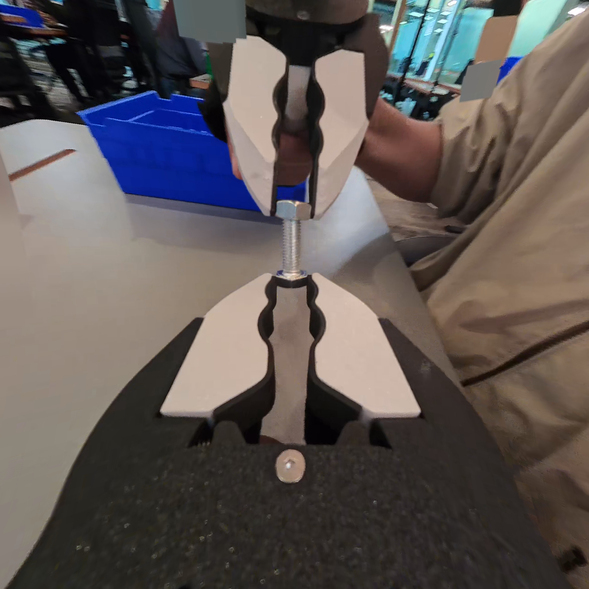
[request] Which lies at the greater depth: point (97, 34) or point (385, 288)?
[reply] point (97, 34)
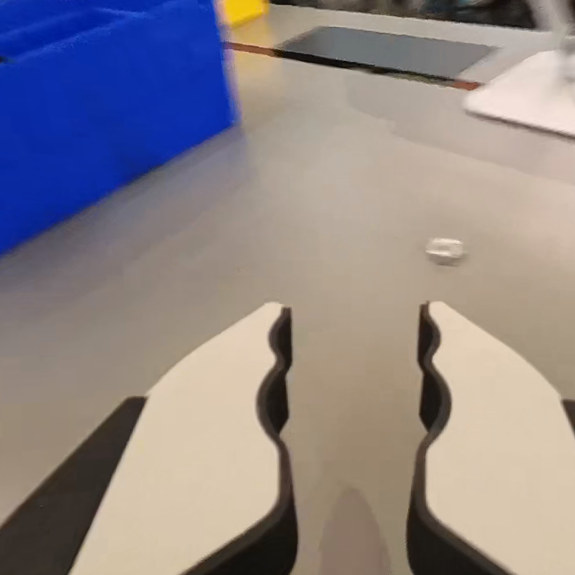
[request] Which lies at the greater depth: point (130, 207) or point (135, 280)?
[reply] point (130, 207)
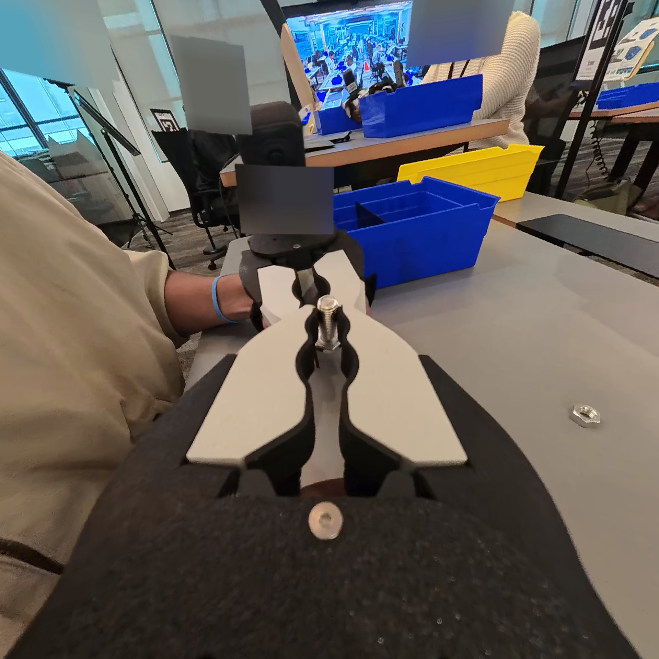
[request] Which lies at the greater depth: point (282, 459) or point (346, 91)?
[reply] point (346, 91)
